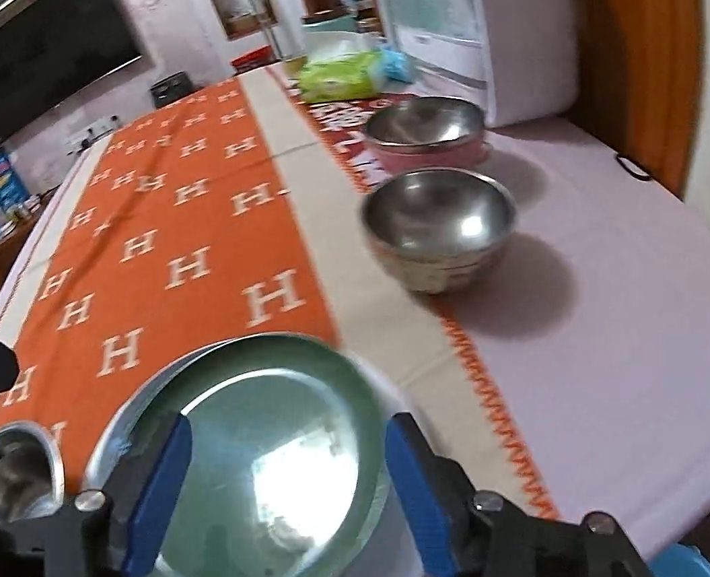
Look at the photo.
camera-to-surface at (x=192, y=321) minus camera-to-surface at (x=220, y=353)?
Roughly 7.8 cm farther from the camera.

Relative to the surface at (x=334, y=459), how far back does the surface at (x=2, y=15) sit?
Estimated 100.0 cm.

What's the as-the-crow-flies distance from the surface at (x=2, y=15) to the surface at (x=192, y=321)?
Close to 239.7 cm.

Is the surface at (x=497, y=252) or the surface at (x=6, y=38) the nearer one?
the surface at (x=497, y=252)

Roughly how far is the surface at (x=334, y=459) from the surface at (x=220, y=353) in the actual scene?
About 10.5 cm apart.

